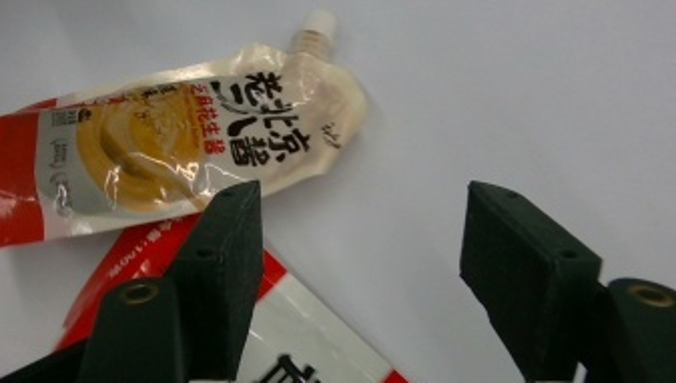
Q1. So how far away from us is the surface at [526, 293] in this picture? A rough figure will do. Spell it out.
A1. Seventy-seven millimetres

Q2. The surface at [510, 195] is it farther from camera than the surface at [608, 201]?
A2. Nope

Q3. The surface at [223, 101] — depth? A rough figure will do. Spell it out.
A3. Two hundred two millimetres

Q4. the depth at the surface at [518, 267]? A rough figure will do. Spell it out.
A4. Seventy-nine millimetres

Q5. Range to the surface at [29, 3]? A rough figure will do. Spell it out.
A5. Two hundred twenty-nine millimetres

Q6. What's the depth of the surface at [450, 21] in this frame? A rough figure will do. Spell it out.
A6. Two hundred fifty-nine millimetres

